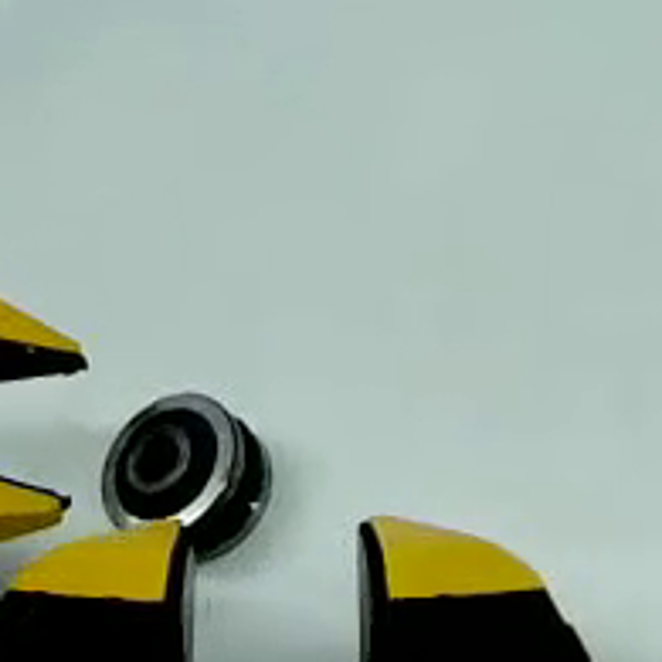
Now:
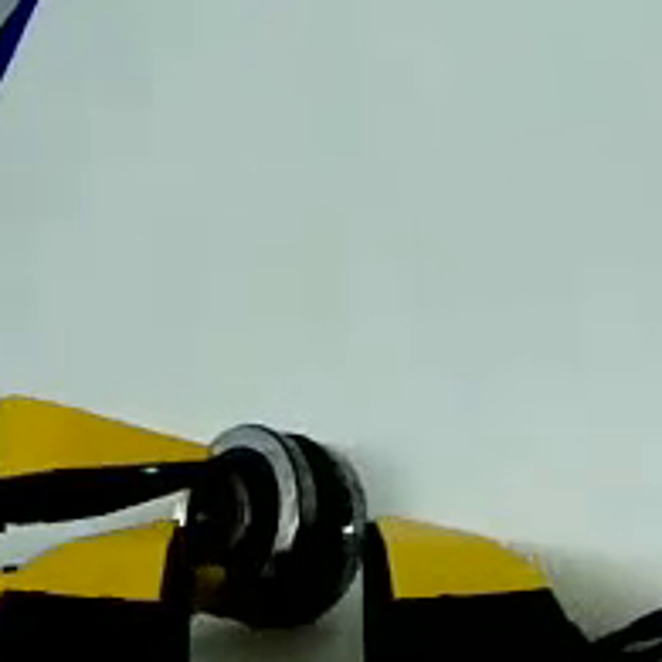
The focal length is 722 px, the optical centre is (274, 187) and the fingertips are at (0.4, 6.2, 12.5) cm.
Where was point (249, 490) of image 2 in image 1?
[191, 448]
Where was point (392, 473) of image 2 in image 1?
[297, 468]
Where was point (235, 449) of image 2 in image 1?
[186, 411]
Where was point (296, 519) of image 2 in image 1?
[223, 484]
